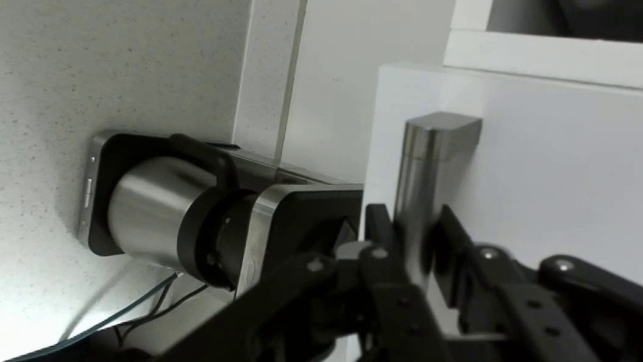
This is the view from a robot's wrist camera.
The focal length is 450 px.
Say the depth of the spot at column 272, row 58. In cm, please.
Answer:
78.2 centimetres
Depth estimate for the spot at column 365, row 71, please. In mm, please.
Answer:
687 millimetres
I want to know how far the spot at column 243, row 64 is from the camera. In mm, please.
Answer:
815 millimetres
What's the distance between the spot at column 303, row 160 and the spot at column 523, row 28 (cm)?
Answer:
51.4 centimetres
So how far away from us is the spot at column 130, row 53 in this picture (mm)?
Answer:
631 millimetres
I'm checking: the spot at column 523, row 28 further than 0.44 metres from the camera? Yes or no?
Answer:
No
